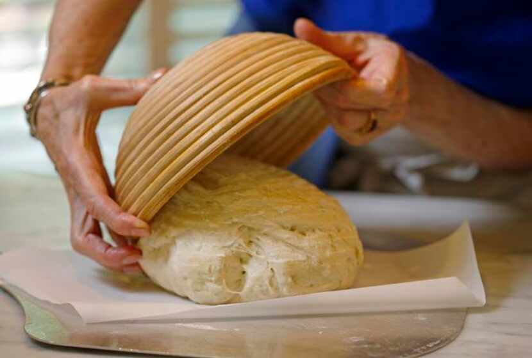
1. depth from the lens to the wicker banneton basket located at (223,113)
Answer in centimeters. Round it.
It's 102 cm away.
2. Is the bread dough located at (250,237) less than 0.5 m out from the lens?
nope
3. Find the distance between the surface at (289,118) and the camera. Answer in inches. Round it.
Somewhere near 50 in.
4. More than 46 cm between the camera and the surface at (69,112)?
yep
